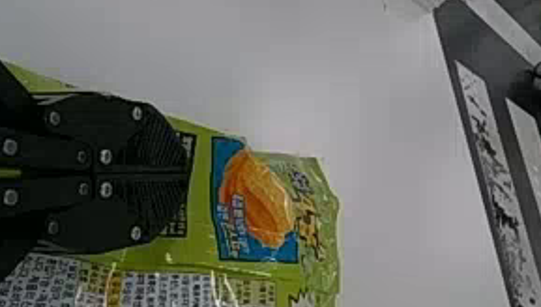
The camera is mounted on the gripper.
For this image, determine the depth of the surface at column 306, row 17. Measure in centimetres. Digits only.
42.9
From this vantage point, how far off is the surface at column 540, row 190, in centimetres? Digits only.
279.9
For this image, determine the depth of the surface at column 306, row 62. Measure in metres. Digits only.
0.399
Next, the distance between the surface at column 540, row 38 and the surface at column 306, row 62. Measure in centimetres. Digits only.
552.6
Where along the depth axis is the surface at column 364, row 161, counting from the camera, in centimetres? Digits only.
39.3
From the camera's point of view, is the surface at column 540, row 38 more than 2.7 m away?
Yes.
